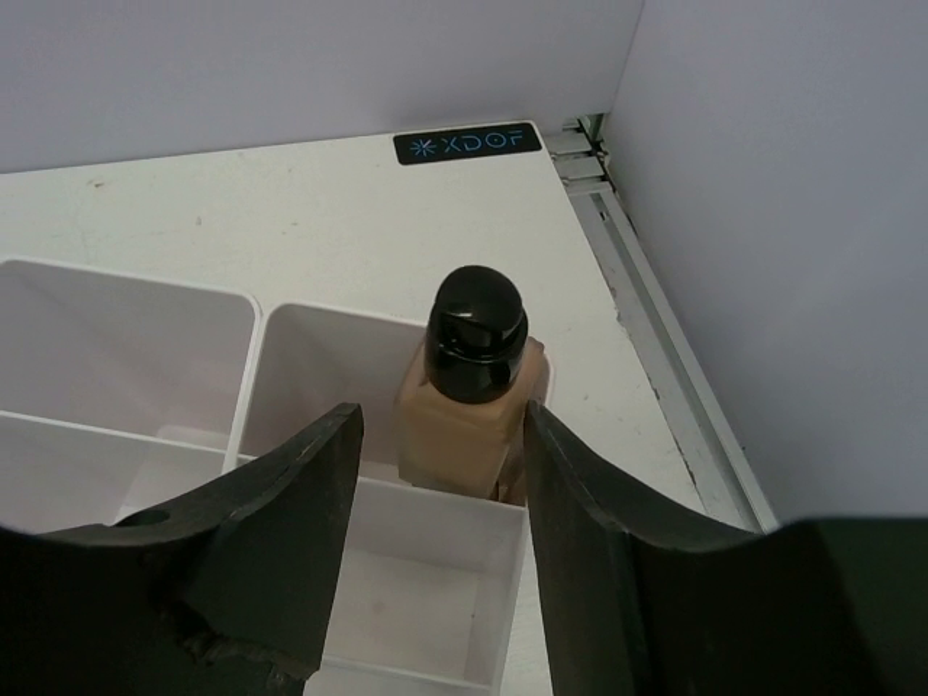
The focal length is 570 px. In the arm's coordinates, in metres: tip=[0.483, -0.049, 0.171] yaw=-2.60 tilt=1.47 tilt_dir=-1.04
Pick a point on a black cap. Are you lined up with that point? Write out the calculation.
Black cap: at (470, 384)
Going straight down, the gripper lands at: (440, 419)
Gap right in the picture ~ 0.007 m
Gap up in the picture ~ -0.003 m
Picture right, in the arm's axes = (cos(yaw), sin(yaw)) = (cos(-2.60), sin(-2.60)) = (-0.857, -0.516)
Picture up, in the arm's axes = (-sin(yaw), cos(yaw)) = (0.516, -0.857)
Move = gap right * picture right + gap up * picture up = 0.007 * (-0.857, -0.516) + (-0.003) * (0.516, -0.857) = (-0.008, -0.001) m
New position = tip + move = (0.483, -0.049) + (-0.008, -0.001) = (0.475, -0.050) m
Length of the move = sqrt((-0.008)**2 + (-0.001)**2) = 0.008 m
Lined up (within 0.02 m)? 0.008 < 0.02, so yes
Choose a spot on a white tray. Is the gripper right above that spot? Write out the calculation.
White tray: at (131, 419)
Going straight down, the gripper lands at: (440, 419)
Gap right in the picture ~ -0.153 m
Gap up in the picture ~ 0.057 m
Picture right, in the arm's axes = (cos(yaw), sin(yaw)) = (cos(-2.60), sin(-2.60)) = (-0.857, -0.516)
Picture up, in the arm's axes = (-sin(yaw), cos(yaw)) = (0.516, -0.857)
Move = gap right * picture right + gap up * picture up = -0.153 * (-0.857, -0.516) + 0.057 * (0.516, -0.857) = (0.161, 0.030) m
New position = tip + move = (0.483, -0.049) + (0.161, 0.030) = (0.644, -0.019) m
Length of the move = sqrt(0.161**2 + 0.030**2) = 0.164 m
Lined up (within 0.02 m)? 0.164 >= 0.02, so no
